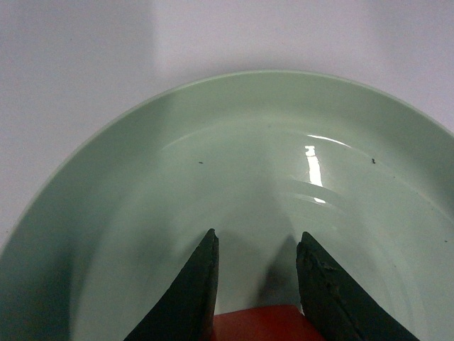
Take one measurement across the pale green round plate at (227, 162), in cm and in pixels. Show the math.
Real span ≈ 8.4 cm
Endpoints: (227, 75), (227, 311)
Span in pixels = 311 - 75 = 236 px
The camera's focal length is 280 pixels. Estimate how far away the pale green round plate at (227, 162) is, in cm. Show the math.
Distance from the camera = focal length · real span / span in pixels = 280 · 8.4 / 236 = 10.0 cm
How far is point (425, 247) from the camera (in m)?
0.11
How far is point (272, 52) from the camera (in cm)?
11.9
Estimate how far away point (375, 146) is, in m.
0.11
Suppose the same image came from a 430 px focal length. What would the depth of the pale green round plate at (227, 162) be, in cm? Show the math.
Distance from the camera = focal length · real span / span in pixels = 430 · 8.4 / 236 = 15.3 cm
